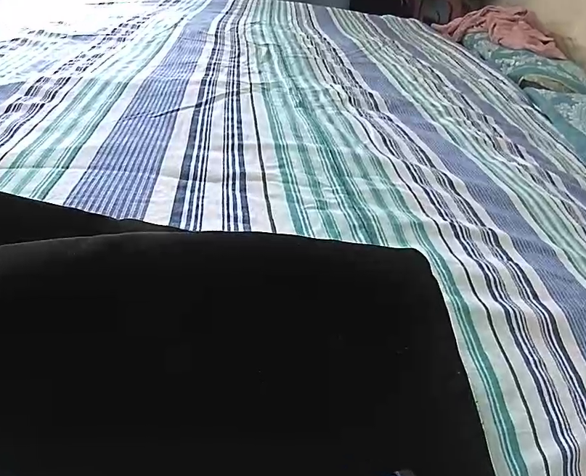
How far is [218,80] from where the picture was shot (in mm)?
545

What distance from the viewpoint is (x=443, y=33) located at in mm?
1468

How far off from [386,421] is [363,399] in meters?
0.012

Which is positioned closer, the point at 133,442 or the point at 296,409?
the point at 133,442

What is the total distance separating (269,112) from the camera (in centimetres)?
46.3

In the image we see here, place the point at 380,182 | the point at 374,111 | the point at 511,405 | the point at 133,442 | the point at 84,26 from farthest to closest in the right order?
the point at 84,26
the point at 374,111
the point at 380,182
the point at 511,405
the point at 133,442

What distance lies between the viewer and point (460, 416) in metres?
0.161

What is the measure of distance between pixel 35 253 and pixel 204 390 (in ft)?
0.300

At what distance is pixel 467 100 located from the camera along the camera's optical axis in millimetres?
753

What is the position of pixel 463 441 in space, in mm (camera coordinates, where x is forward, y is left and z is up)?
(151, -69, -72)

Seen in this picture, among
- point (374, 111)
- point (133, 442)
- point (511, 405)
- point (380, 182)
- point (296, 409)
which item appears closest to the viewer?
point (133, 442)

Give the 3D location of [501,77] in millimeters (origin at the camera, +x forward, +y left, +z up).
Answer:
(956, -515, 409)

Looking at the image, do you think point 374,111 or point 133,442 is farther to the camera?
point 374,111

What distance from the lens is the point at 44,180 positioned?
278mm

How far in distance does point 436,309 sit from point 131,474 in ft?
0.481

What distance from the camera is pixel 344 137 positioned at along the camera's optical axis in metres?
0.443

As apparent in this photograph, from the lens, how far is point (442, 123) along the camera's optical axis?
0.598 metres

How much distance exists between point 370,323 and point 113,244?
110 mm

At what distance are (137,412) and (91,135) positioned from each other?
11.44 inches

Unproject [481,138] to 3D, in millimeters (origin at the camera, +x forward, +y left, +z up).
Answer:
(584, -267, 150)

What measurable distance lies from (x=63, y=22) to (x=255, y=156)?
852 mm

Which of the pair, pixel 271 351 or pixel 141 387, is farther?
pixel 271 351

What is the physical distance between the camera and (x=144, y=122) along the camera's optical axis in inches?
15.50
